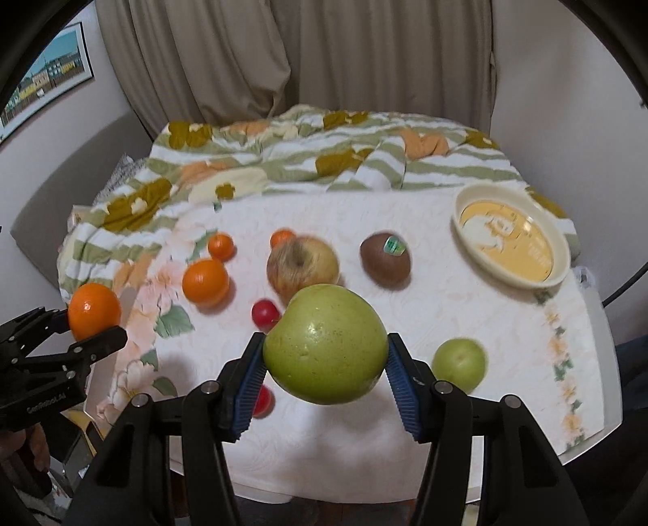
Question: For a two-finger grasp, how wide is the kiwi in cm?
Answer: 5.2 centimeters

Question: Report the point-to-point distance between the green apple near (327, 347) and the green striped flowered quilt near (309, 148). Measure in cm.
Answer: 89.3 centimeters

